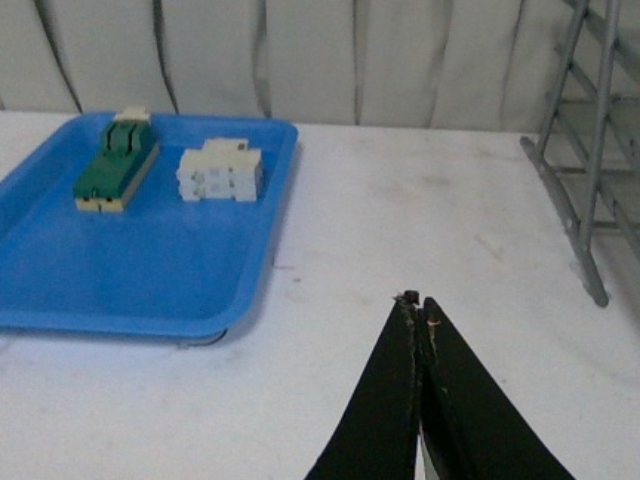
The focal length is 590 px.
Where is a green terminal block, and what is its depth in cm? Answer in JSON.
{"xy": [105, 188], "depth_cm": 55.3}
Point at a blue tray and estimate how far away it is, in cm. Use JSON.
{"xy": [194, 282], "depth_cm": 48.5}
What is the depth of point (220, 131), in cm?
67.6
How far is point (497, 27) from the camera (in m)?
0.628
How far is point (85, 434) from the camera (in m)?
0.366
